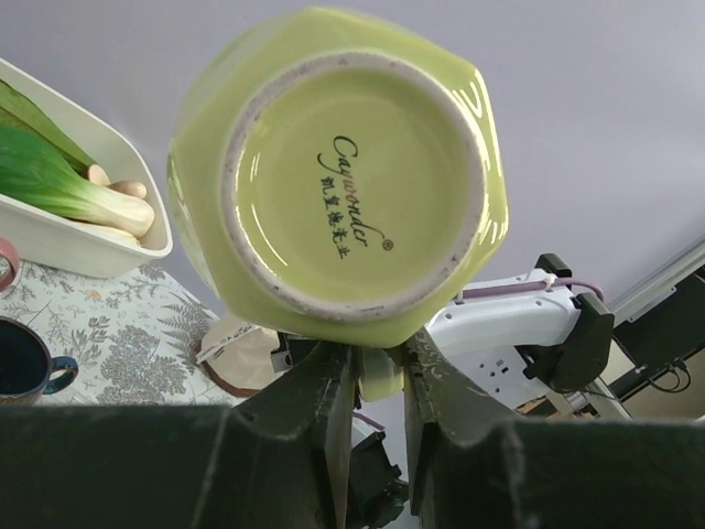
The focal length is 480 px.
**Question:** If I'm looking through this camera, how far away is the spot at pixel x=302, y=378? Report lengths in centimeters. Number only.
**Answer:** 9.5

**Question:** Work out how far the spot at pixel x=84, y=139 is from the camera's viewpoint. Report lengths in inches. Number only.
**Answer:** 27.4

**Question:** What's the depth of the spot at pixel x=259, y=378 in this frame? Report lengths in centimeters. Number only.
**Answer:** 65.6

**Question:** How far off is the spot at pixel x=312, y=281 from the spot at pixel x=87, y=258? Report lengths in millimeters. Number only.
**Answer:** 544

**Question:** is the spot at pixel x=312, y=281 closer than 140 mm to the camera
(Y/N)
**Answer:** Y

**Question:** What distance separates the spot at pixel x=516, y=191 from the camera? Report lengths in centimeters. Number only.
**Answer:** 76.9

